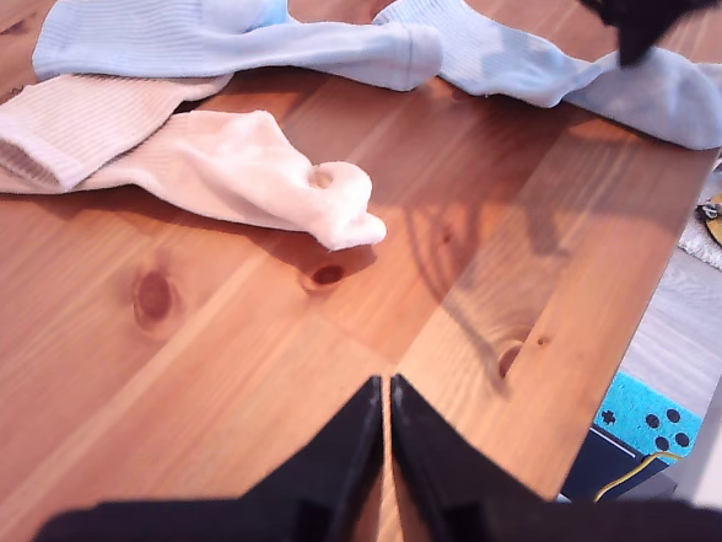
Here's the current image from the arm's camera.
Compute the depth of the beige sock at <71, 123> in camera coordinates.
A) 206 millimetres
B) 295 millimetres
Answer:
B) 295 millimetres
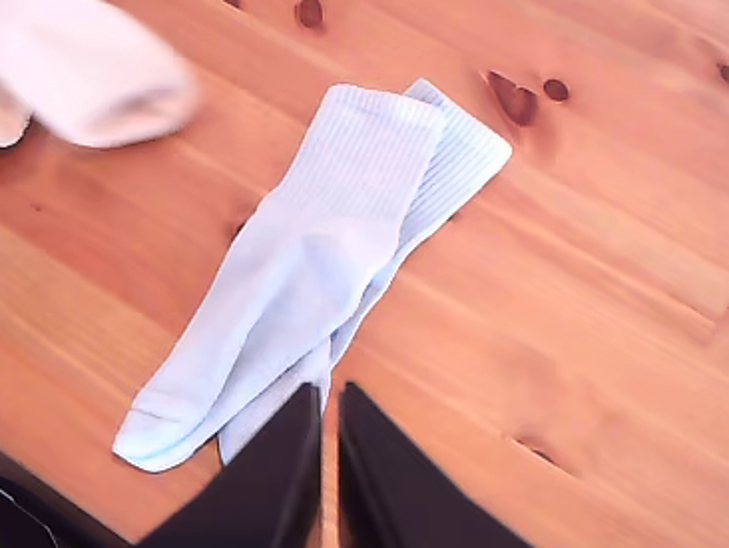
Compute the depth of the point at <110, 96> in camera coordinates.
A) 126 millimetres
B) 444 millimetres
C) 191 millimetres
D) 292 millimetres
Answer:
B) 444 millimetres
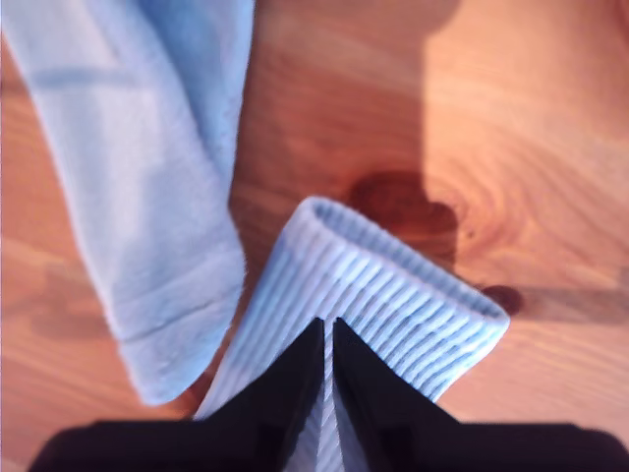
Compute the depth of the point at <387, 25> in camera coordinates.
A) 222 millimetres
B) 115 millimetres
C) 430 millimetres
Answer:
B) 115 millimetres
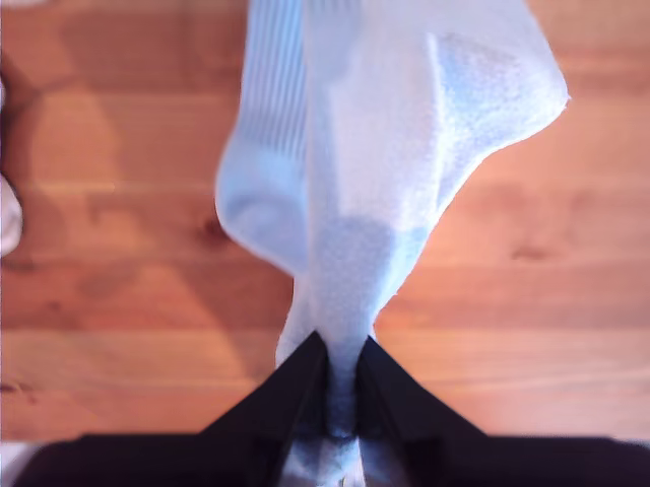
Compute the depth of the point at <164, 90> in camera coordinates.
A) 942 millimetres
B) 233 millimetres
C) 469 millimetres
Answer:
B) 233 millimetres
